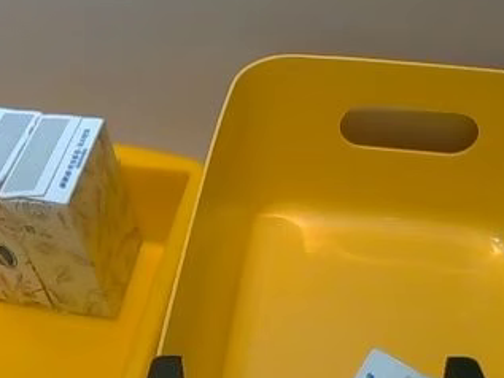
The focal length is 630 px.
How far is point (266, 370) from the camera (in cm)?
35.3
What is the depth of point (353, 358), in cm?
36.0
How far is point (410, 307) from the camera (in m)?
0.381
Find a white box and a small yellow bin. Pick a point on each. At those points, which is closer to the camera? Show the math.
White box: at (62, 196), depth ≈ 28.6 cm
Small yellow bin: at (426, 213), depth ≈ 41.1 cm
Compare the depths: 28.6 < 41.1
Closer: white box
